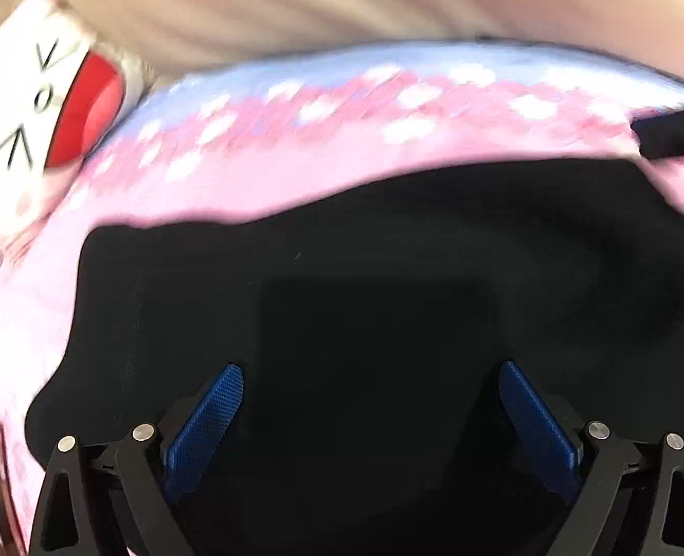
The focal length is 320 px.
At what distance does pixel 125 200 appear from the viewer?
0.822 feet

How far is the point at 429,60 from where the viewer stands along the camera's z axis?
27.8cm

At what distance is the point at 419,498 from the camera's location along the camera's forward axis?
0.328ft

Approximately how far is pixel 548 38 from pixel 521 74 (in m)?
0.088

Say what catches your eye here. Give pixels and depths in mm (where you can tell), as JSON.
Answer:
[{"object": "pink flowered bedsheet", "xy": [367, 135], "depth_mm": 219}, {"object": "white cat-face pillow", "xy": [58, 109]}]

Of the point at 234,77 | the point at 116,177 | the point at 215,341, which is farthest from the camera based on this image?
the point at 234,77

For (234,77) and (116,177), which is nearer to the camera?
(116,177)

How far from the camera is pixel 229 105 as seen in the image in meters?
0.305

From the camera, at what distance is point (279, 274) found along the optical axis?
0.159m

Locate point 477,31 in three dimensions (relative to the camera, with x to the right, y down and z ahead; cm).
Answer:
(15.0, -28.8, 26.1)

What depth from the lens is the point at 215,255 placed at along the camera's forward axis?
171mm

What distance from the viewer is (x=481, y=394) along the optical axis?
0.373 feet

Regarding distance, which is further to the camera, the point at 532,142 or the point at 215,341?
the point at 532,142

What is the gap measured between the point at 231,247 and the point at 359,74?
0.237 meters

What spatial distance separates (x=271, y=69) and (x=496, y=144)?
306 millimetres

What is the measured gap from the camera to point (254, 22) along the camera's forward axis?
28.0 cm

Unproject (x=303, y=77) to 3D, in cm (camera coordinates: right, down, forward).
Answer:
(-4.8, -22.2, 30.4)

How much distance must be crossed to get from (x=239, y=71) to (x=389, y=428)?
17.84 inches
